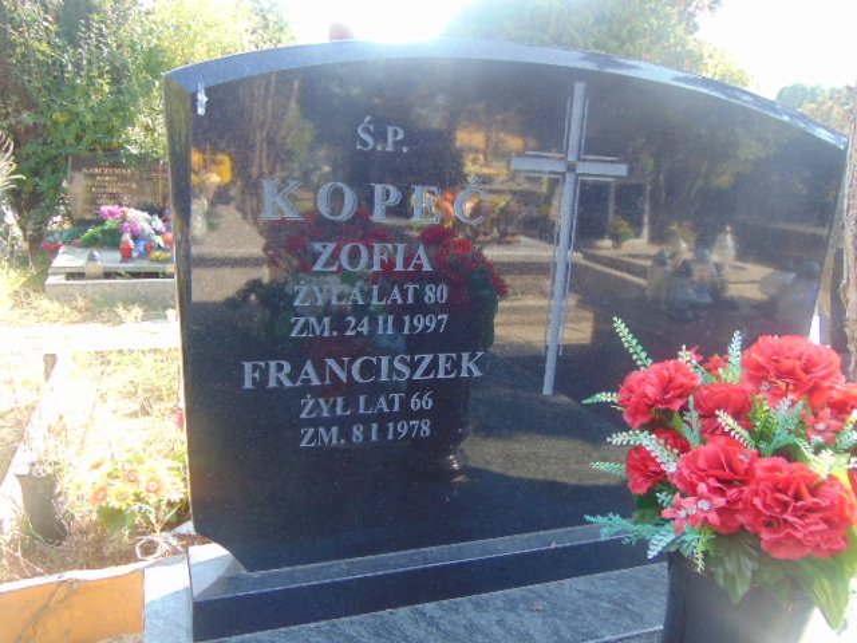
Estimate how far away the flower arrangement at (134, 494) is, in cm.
147.0
